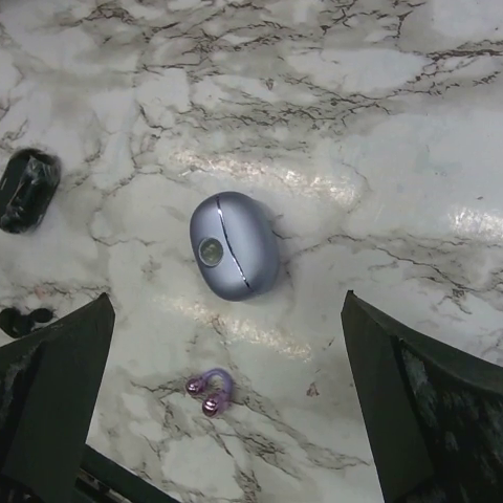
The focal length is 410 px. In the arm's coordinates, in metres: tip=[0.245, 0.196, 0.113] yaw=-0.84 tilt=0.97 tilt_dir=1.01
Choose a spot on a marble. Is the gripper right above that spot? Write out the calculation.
Marble: pixel (399, 131)
Where the gripper would land: (297, 294)
Error right in the image ≈ 0.059 m
Error up in the image ≈ 0.087 m
Image right, in the arm's axes = (cos(yaw), sin(yaw)) = (cos(-0.84), sin(-0.84)) = (0.667, -0.745)
Image up, in the arm's axes = (-sin(yaw), cos(yaw)) = (0.745, 0.667)
Move = error right × image right + error up × image up = 0.059 × (0.667, -0.745) + 0.087 × (0.745, 0.667) = (0.104, 0.014) m
New position = tip + move = (0.245, 0.196) + (0.104, 0.014) = (0.349, 0.210) m
Length of the move = √(0.104² + 0.014²) = 0.105 m
Lined up (within 0.02 m)? 0.105 ≥ 0.02, so no
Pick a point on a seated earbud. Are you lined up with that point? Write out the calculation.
Seated earbud: pixel (217, 402)
Where the gripper would land: (297, 294)
Error right in the image ≈ -0.047 m
Error up in the image ≈ -0.065 m
Image right, in the arm's axes = (cos(yaw), sin(yaw)) = (cos(-0.84), sin(-0.84)) = (0.667, -0.745)
Image up, in the arm's axes = (-sin(yaw), cos(yaw)) = (0.745, 0.667)
Move = error right × image right + error up × image up = -0.047 × (0.667, -0.745) + (-0.065) × (0.745, 0.667) = (-0.080, -0.008) m
New position = tip + move = (0.245, 0.196) + (-0.080, -0.008) = (0.165, 0.188) m
Length of the move = √((-0.080)² + (-0.008)²) = 0.080 m
Lined up (within 0.02 m)? 0.080 ≥ 0.02, so no
